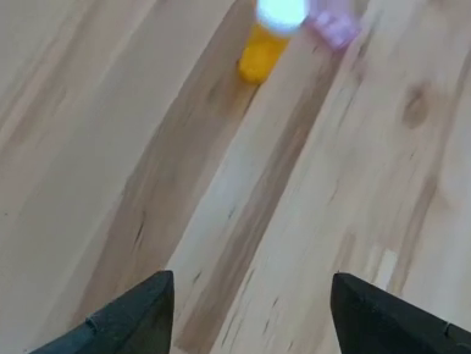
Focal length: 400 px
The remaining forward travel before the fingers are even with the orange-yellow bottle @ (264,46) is 15.8 centimeters.
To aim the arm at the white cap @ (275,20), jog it 1.6 centimeters to the right and 8.6 centimeters up.
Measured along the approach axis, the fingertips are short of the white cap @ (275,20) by 13.8 centimeters.
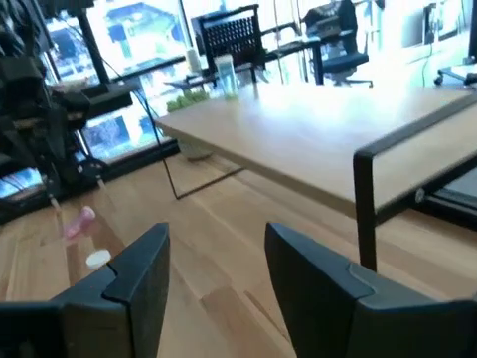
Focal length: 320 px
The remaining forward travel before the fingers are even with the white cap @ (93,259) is 20.7 centimeters.
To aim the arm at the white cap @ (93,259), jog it 12.0 centimeters to the left and 15.2 centimeters down.
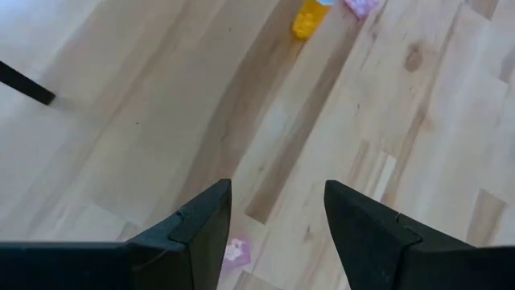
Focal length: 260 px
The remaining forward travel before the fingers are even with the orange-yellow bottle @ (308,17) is 16.2 centimeters.
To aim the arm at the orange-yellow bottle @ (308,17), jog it 3.3 centimeters to the right and 8.5 centimeters up.
